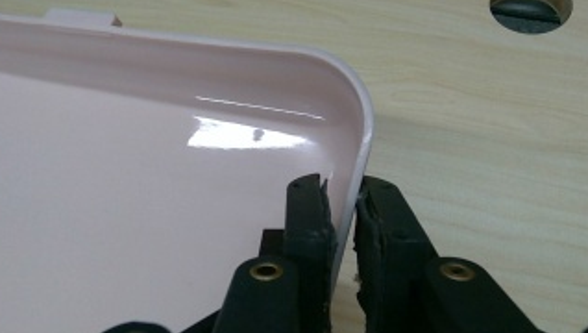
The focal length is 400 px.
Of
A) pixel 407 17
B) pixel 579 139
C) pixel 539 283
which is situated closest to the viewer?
pixel 539 283

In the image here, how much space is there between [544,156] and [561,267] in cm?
6.2

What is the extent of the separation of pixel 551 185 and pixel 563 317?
0.07 metres

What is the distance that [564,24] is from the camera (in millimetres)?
251

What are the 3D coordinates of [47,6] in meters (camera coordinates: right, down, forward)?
(-0.209, -0.136, 0.350)

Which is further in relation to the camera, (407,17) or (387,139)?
(407,17)

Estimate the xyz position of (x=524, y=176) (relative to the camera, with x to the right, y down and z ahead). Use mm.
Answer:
(127, 6, 217)

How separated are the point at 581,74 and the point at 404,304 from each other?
23.4cm

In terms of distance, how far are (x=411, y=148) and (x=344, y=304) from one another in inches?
3.83

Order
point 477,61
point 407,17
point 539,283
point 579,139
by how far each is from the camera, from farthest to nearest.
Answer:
point 407,17
point 477,61
point 579,139
point 539,283

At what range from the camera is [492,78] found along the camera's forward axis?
24.5 centimetres

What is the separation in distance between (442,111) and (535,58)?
0.07 m

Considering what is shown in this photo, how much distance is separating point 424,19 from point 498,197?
0.13 m

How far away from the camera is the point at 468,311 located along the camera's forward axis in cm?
5.9

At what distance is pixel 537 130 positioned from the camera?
227 millimetres

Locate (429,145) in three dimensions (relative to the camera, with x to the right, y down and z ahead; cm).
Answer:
(8.0, -1.2, 23.5)

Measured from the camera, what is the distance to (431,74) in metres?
0.25

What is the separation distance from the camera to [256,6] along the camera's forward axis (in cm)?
30.6

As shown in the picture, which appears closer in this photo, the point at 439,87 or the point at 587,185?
the point at 587,185

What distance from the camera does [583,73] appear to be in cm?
23.6

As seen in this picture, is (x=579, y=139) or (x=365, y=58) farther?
(x=365, y=58)

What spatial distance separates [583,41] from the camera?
0.24 metres

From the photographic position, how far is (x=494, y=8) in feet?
0.91
